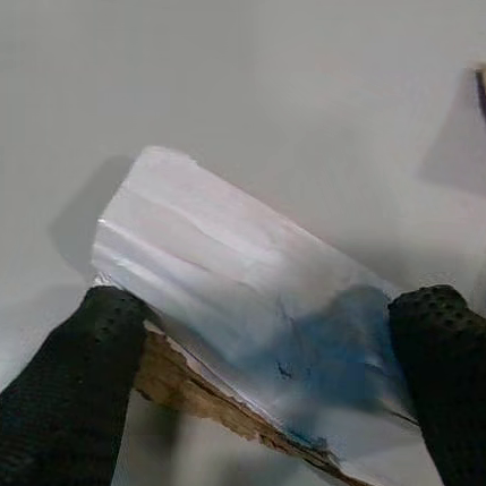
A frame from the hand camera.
Input: how wide the white paper scrap is?
Output: 0.040 m.
Input: Need to know how long the white paper scrap is before moving on.
Output: 0.075 m.
Input: From this vantage point, how far off is the white paper scrap?
Output: 0.094 m.
